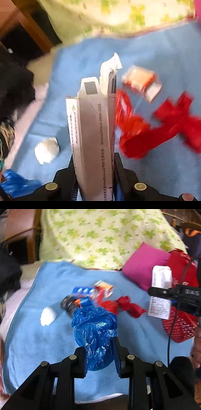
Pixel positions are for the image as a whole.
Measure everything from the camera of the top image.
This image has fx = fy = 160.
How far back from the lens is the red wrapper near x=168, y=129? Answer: approximately 22.0 centimetres
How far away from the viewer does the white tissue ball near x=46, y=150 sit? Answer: approximately 34.0 centimetres
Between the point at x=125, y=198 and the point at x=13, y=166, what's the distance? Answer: approximately 48.4 centimetres
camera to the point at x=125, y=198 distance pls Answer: approximately 7.1 centimetres
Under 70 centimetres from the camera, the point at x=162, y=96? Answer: yes
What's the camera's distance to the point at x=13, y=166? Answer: approximately 42.1 centimetres
